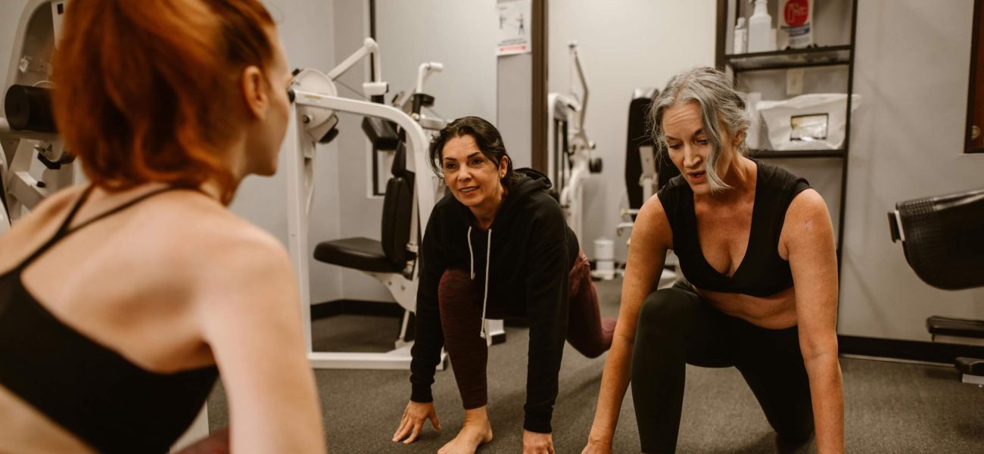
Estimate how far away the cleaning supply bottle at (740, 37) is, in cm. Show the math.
Edge pixels: (741, 16), (739, 53)
Physical span: about 14.5 cm
Apparent span = sqrt((741 - 739)^2 + (53 - 16)^2) = 37 px
Focal length: about 600 px
Distance = focal length * physical span / apparent span = 600 * 14.5 / 37 = 235.1 cm
